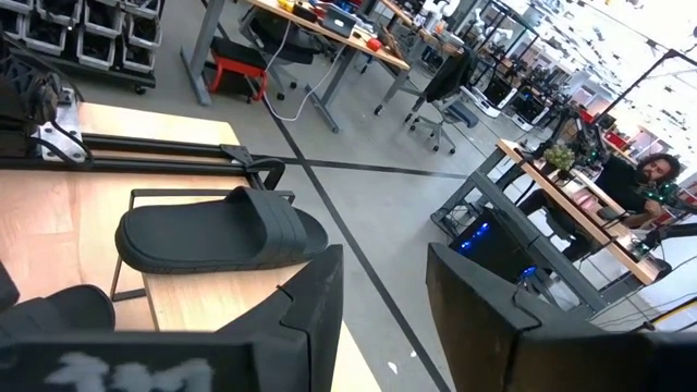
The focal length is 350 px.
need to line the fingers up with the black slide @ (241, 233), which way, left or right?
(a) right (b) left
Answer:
b
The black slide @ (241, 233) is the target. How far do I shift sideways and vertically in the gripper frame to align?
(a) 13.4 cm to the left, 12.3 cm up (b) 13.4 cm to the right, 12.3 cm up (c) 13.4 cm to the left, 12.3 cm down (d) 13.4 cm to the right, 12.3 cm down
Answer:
c
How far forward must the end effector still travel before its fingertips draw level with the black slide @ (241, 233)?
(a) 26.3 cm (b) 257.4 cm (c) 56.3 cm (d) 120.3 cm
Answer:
a
